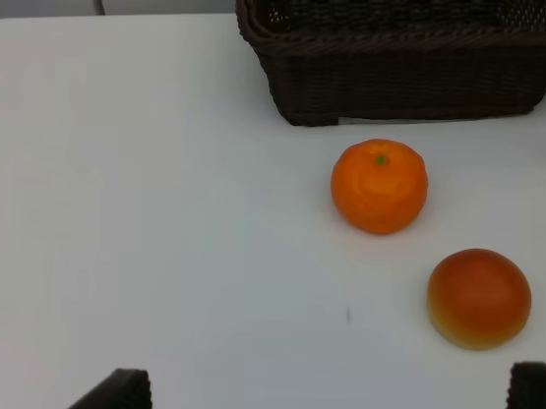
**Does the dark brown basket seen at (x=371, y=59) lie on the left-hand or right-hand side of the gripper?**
right

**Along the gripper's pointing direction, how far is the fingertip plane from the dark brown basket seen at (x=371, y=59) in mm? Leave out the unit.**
355

